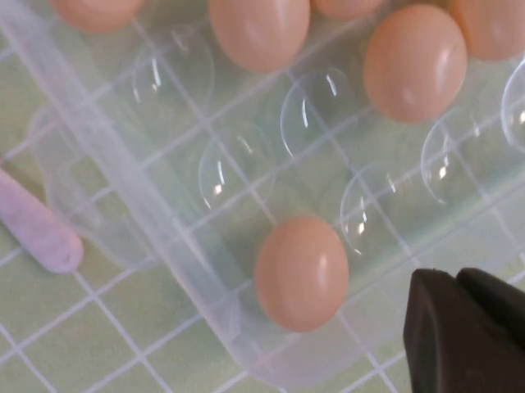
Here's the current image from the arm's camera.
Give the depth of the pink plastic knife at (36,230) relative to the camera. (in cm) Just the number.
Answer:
24.3
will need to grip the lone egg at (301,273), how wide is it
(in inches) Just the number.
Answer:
1.7
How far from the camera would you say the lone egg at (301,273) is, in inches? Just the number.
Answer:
8.5
